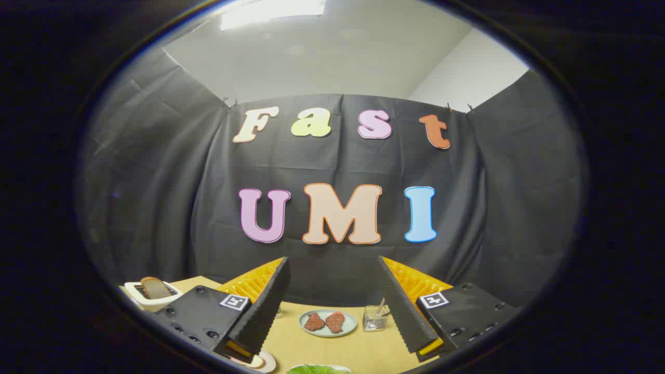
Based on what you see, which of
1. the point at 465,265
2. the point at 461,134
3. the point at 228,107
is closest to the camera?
the point at 465,265

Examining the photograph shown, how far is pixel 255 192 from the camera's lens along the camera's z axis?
31.20 inches

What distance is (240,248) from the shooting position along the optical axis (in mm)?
731

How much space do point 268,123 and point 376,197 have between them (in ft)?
2.56

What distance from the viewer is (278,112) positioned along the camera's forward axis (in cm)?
89.5

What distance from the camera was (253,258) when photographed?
0.72 metres

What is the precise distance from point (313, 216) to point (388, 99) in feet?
2.93

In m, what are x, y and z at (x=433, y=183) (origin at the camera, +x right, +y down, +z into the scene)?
(0.467, -0.057, 0.743)

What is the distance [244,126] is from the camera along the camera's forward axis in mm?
887

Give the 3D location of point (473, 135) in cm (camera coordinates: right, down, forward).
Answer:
(85.4, -41.9, 75.7)

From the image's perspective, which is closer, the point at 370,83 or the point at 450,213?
the point at 450,213

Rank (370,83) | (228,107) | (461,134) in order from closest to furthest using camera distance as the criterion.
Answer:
(461,134) < (228,107) < (370,83)

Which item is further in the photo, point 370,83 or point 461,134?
point 370,83

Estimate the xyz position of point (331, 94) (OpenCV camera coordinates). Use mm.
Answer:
(-37, -704, 890)

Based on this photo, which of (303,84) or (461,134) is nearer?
(461,134)

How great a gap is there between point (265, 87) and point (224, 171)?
175.5 centimetres

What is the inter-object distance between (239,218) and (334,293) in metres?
0.64

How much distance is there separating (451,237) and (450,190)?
0.27 metres

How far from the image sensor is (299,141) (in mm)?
835

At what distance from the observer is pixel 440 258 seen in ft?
2.13

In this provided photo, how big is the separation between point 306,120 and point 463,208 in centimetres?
98.7

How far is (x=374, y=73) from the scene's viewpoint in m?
1.56

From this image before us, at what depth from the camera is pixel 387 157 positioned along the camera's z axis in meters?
0.78
